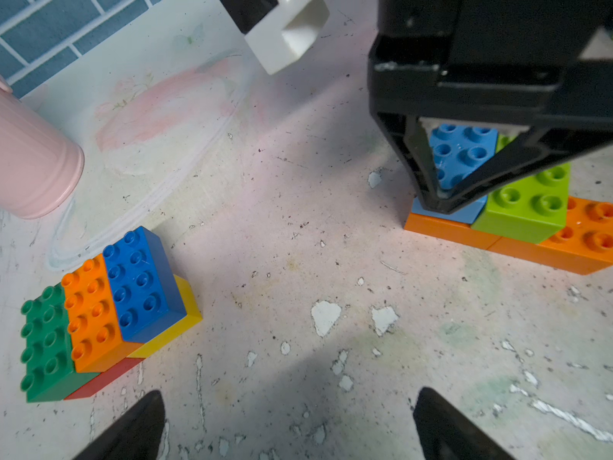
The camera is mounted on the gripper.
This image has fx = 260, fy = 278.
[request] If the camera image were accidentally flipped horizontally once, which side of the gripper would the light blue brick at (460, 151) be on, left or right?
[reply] left
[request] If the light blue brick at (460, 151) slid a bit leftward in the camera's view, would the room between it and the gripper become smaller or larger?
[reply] smaller
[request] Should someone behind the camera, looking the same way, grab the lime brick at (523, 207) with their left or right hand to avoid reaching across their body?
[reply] right
